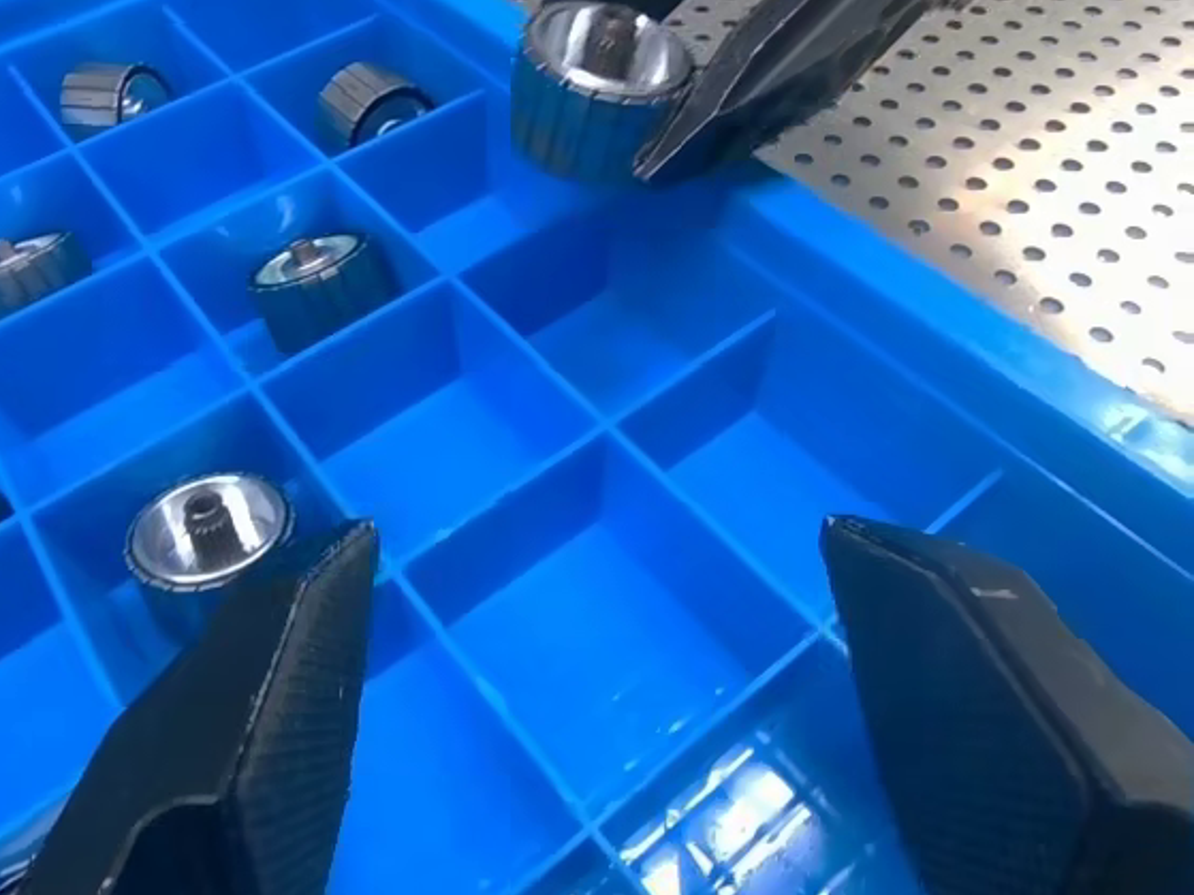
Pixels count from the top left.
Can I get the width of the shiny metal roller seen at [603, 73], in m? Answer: Around 0.032m, I'd say.
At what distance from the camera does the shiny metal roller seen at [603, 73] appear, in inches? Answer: Roughly 6.7in from the viewpoint.
